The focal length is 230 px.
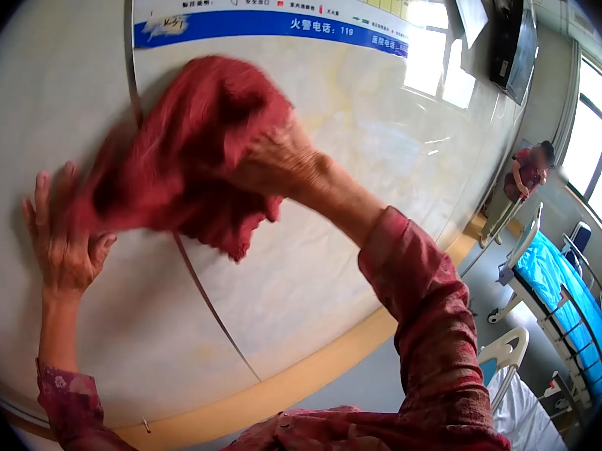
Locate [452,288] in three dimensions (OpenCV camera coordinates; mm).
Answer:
(163, 68, 203)

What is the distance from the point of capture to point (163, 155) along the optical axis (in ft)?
0.465

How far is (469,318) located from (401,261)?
0.342ft

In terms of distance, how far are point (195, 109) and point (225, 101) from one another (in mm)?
25

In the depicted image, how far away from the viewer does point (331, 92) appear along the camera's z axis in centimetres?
24.2

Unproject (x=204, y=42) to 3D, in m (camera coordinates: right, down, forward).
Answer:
(-0.082, -0.154, 0.136)

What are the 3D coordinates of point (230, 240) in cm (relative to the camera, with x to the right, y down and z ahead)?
(-9.1, 2.0, 28.9)

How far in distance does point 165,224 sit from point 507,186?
2222 mm

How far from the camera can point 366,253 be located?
0.243 meters

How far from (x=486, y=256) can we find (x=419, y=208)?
2.701ft

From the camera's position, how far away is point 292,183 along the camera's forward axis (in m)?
0.221

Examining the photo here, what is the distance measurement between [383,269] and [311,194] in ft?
0.366

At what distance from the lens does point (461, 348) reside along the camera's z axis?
15.8 centimetres

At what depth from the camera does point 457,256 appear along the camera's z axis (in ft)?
5.185

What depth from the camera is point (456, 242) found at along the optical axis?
5.522ft

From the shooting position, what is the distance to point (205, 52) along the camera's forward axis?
13.8cm

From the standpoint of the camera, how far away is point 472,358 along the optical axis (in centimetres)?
14.7

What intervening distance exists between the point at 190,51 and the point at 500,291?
2168 millimetres
